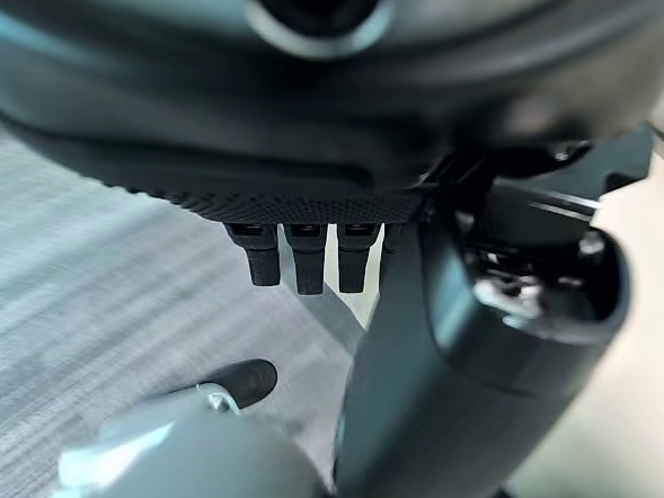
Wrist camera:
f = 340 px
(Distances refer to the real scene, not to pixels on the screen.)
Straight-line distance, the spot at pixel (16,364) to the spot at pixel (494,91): 29.2 in.
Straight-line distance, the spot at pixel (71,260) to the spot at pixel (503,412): 29.5 in.
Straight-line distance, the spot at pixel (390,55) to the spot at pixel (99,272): 28.3 in.
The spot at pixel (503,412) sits 2.4 in from the camera.
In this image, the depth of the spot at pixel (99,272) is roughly 24.6 in.
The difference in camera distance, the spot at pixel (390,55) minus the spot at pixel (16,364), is -19.5 in.
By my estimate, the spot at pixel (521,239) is 2.5 in from the camera.
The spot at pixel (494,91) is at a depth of 1.9 in.
